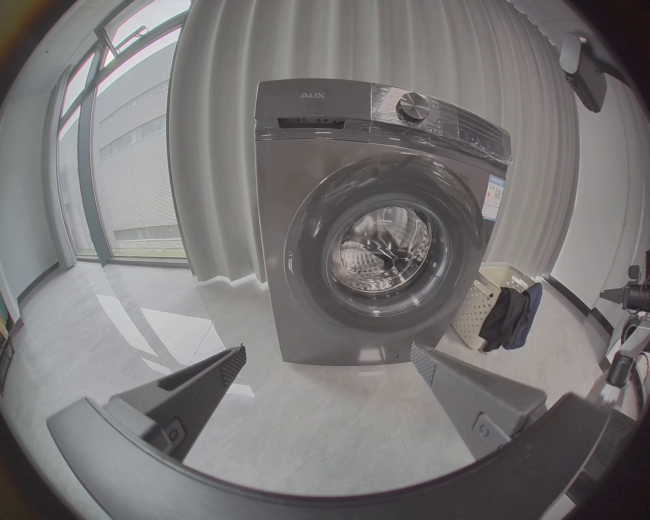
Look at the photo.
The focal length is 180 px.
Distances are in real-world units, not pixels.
[INFO] spatial distance the spot at pixel column 319, row 281 to the spot at pixel column 235, row 173: 773 mm
[INFO] measured depth of the spot at pixel column 307, row 319: 491 mm
[INFO] excess range of the spot at pixel column 247, row 268 relative to the spot at pixel column 319, row 281: 656 mm
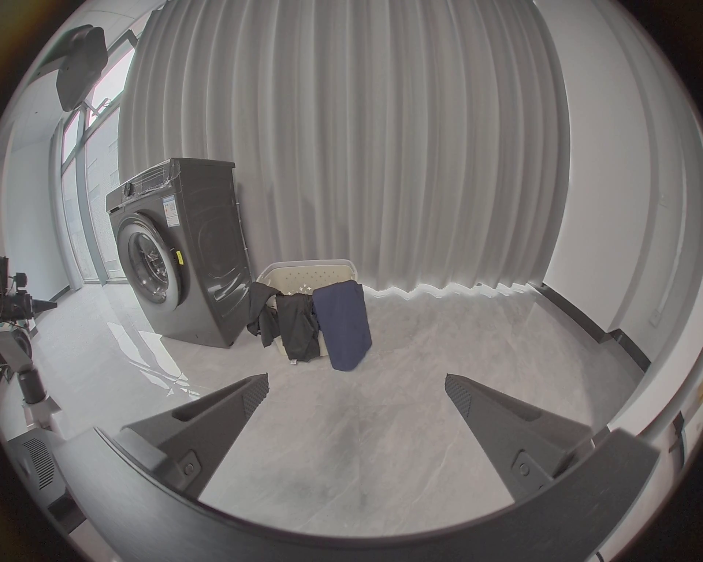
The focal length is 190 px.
[INFO] spatial distance the spot at pixel column 509, row 228 to the spot at pixel column 296, row 196: 1383 mm
[INFO] measured depth of the spot at pixel column 475, row 235: 1090 mm
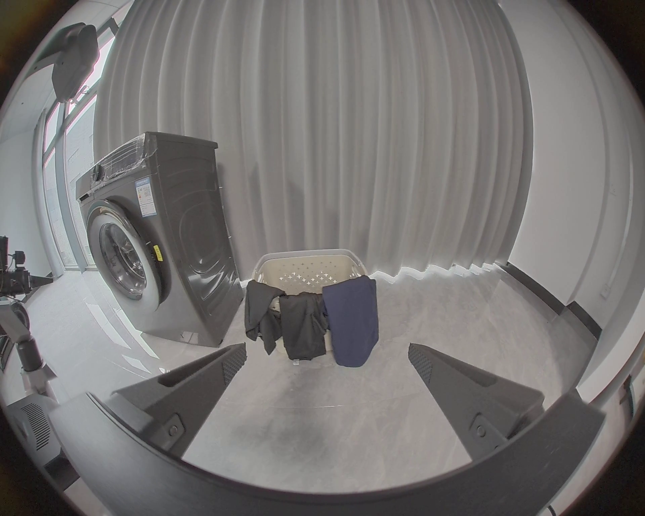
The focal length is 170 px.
[INFO] spatial distance the spot at pixel column 421, row 300 to the spot at pixel column 277, row 412: 921 mm
[INFO] measured depth of the spot at pixel column 421, row 300: 944 mm
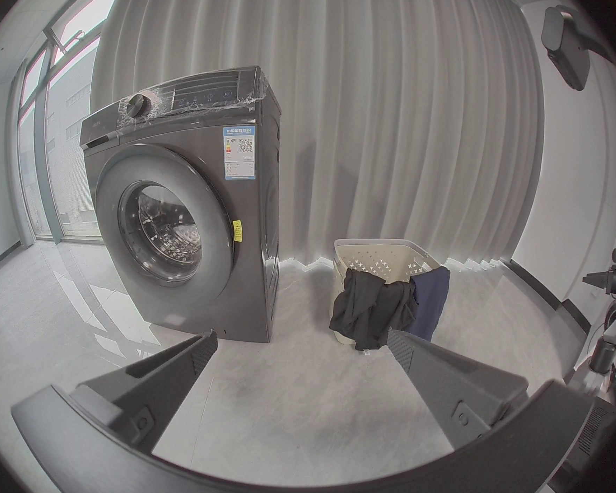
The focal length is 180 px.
[INFO] spatial distance the spot at pixel column 206, row 321 to the spot at pixel column 290, row 74: 1129 mm
[INFO] measured depth of the spot at pixel column 333, row 228: 1084 mm
